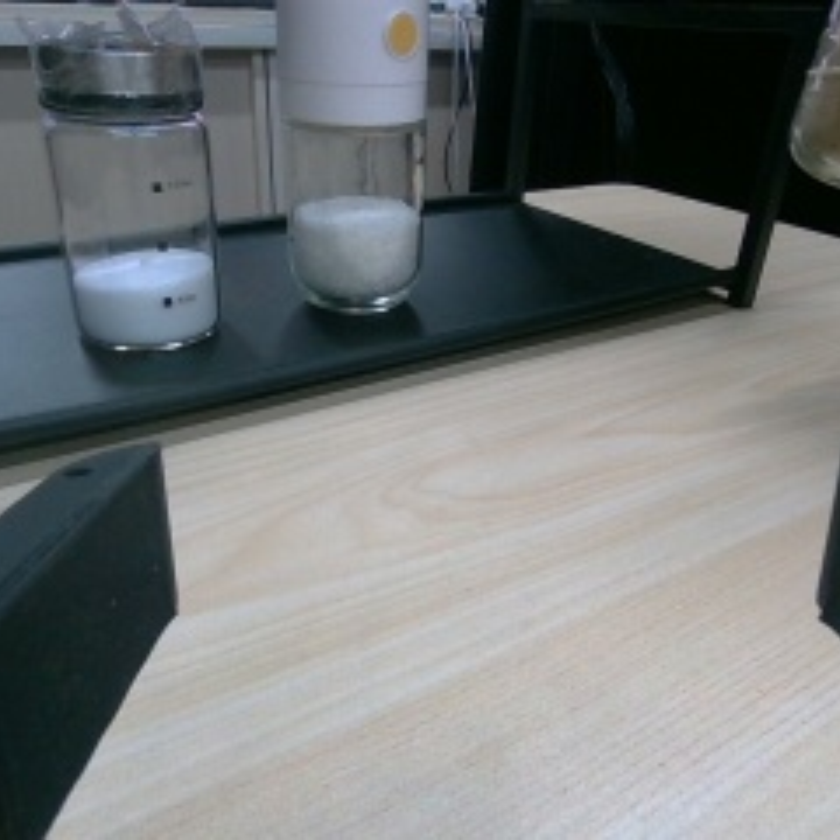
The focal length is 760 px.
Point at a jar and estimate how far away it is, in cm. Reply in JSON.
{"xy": [117, 78], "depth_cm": 24.7}
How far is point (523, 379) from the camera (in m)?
0.31
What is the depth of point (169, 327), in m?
0.29
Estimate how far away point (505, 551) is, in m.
0.21
